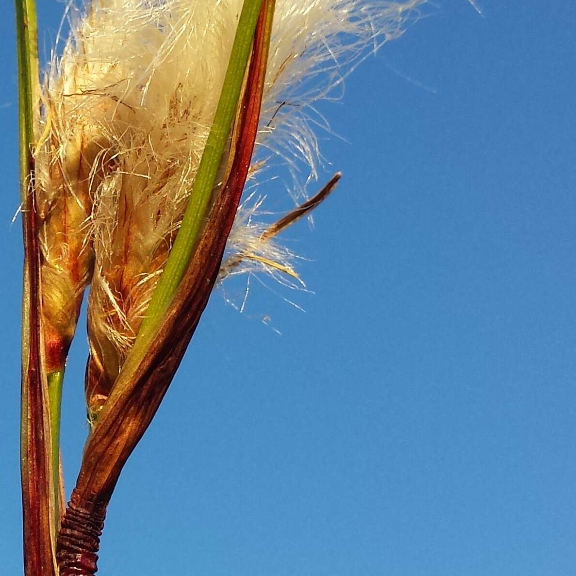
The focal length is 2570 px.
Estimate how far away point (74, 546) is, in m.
0.126
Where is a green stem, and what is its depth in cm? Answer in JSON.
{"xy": [246, 16], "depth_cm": 13.0}
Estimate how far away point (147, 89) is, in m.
0.142
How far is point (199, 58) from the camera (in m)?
0.142
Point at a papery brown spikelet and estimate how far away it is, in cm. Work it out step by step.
Pixel: (65, 218)
Endpoints: (57, 372), (72, 102)
Span in the image = √((72 - 57)² + (372 - 102)²) = 270 px
Actual span ≈ 1.4 cm
Distance from the camera = focal length · actual span / span in the image = 2570 · 1.4 / 270 = 13.3 cm
